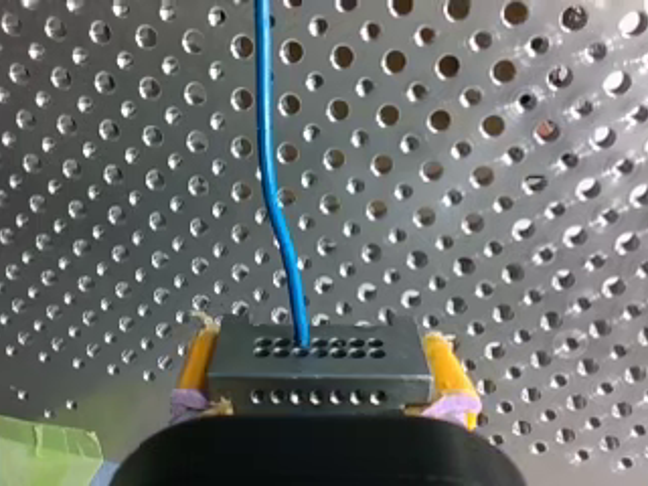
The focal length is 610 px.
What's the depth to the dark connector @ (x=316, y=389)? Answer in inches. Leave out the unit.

4

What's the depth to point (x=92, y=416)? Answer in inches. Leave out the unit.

13

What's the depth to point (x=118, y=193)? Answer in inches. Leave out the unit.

11

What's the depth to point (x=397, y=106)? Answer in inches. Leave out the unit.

9

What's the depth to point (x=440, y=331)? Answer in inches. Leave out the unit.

11

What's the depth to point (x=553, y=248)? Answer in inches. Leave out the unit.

10

